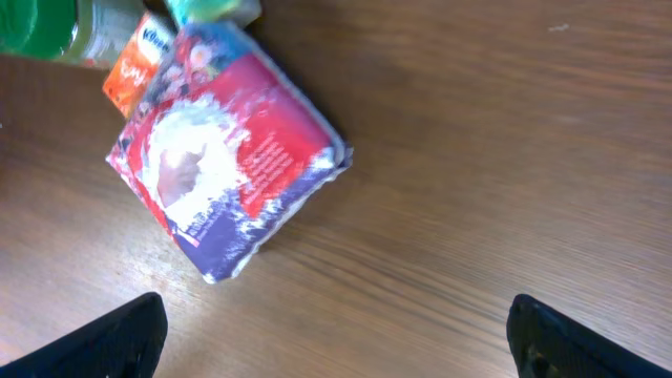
Question: If you tore the picture into two strips with a vertical tear separating the mint-green packet at (244, 16) from the green-lidded jar at (76, 32), which strip would the mint-green packet at (244, 16) be on, the left or right strip?
[A] right [B] left
Answer: [A]

Question: Swiping the mint-green packet at (244, 16) toward the gripper: left or right, from the camera's view?
[A] right [B] left
Answer: [A]

